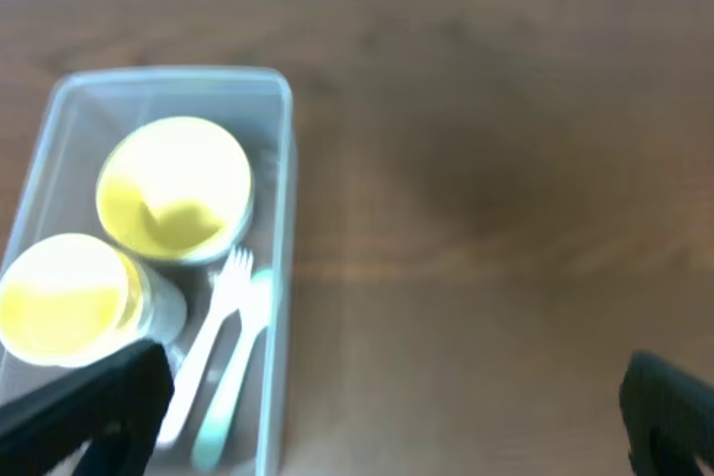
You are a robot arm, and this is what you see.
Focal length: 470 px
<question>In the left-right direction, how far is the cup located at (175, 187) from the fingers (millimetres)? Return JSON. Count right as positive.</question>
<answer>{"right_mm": -190}</answer>
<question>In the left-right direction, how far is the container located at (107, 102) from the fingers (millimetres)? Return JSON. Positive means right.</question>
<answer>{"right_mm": -230}</answer>
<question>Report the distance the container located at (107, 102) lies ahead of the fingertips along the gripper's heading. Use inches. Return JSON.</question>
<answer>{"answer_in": 12.1}</answer>
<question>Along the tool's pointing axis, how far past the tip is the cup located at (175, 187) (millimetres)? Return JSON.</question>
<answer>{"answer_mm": 313}</answer>
